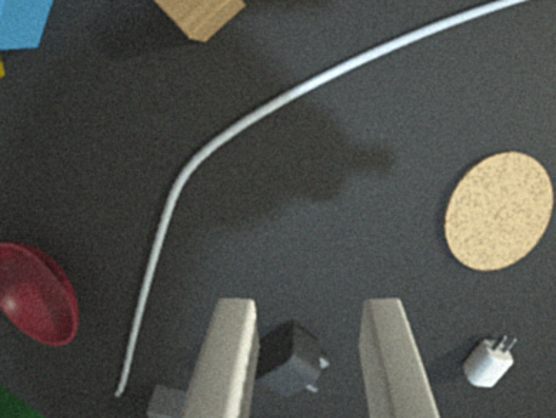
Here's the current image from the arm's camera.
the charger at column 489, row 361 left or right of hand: right
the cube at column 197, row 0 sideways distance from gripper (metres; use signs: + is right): -0.051
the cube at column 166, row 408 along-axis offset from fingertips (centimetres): 8.4
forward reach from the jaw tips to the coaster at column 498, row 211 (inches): 4.3
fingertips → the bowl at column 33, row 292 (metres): 0.271
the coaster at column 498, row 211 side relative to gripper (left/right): right
